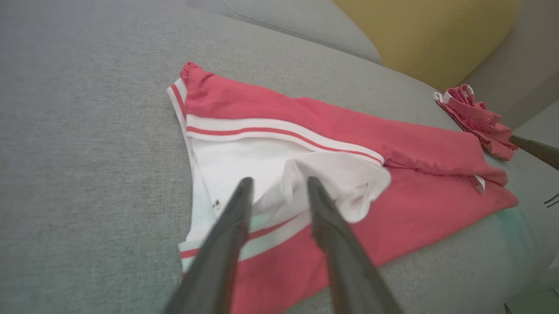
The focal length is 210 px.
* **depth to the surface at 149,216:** 12.0cm
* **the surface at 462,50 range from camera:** 65.3cm
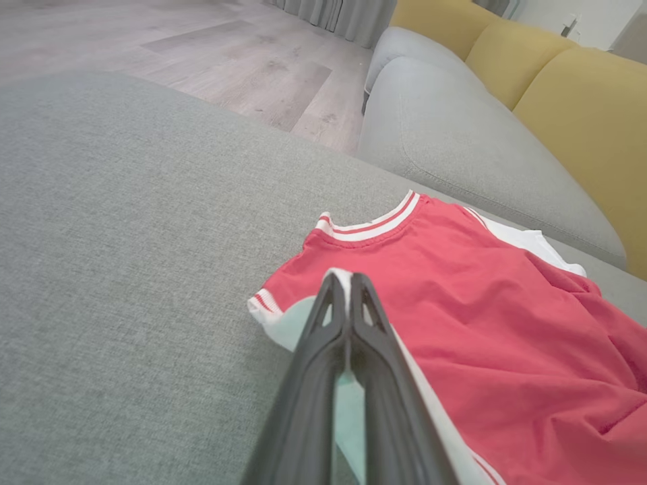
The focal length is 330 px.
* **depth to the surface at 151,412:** 14.5cm
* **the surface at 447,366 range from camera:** 18.8cm
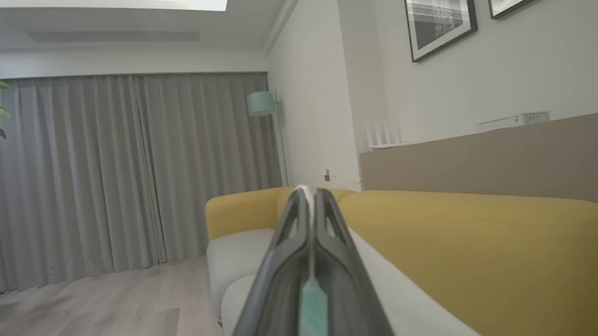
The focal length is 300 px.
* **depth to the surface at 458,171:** 118.6cm
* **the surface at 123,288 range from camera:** 262.0cm
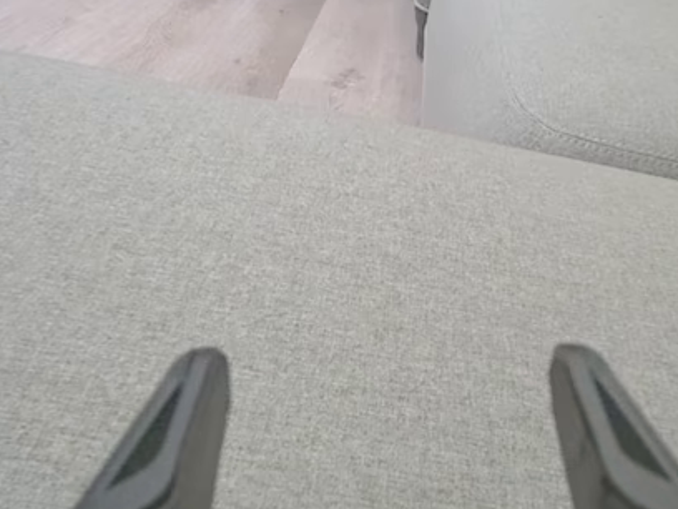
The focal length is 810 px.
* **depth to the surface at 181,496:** 8.4cm
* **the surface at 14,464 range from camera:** 21.2cm
